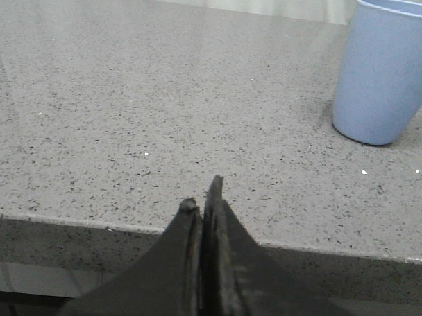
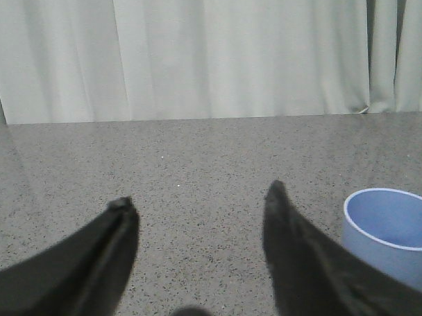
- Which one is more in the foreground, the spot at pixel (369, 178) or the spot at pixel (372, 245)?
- the spot at pixel (372, 245)
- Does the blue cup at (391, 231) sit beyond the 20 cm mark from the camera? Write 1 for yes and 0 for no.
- 1
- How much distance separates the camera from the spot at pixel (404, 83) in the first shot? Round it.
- approx. 25 cm
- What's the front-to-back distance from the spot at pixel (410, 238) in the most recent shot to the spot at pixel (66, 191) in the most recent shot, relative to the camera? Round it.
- approx. 22 cm
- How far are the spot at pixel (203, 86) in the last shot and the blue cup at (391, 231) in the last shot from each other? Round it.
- approx. 51 cm
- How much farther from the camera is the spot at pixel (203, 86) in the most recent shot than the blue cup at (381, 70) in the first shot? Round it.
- 49 cm
